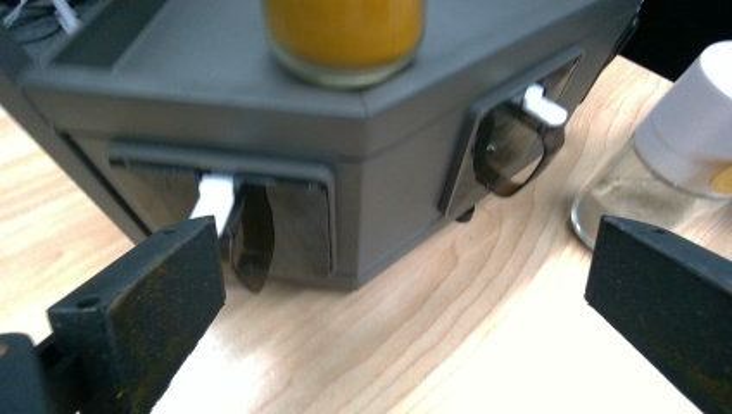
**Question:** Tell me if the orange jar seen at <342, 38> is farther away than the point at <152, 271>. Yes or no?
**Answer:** Yes.

